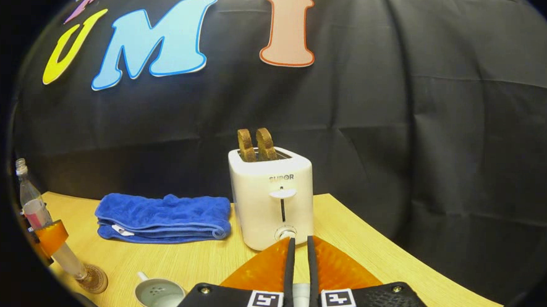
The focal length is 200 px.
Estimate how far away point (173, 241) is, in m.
0.277
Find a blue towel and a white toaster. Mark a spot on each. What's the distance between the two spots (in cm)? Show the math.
Blue towel: pixel (172, 220), depth ≈ 31.2 cm
White toaster: pixel (271, 183), depth ≈ 26.7 cm
Gap in the image plane ≈ 23.3 cm
Depth gap = 31.2 - 26.7 = 4.5 cm
Straight-line distance = sqrt(gap in the image plane^2 + depth gap^2) = sqrt(23.3^2 + 4.5^2) = 23.7 cm
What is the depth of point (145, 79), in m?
0.336
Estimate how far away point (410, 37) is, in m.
0.388
